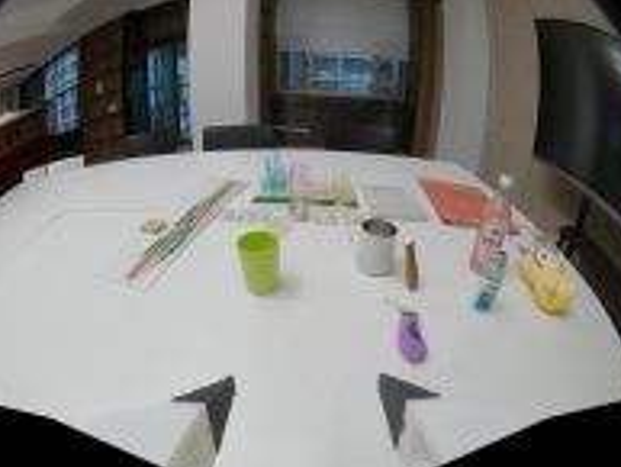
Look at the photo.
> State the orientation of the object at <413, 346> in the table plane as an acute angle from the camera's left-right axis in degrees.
90 degrees.
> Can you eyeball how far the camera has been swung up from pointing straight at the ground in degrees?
60 degrees.
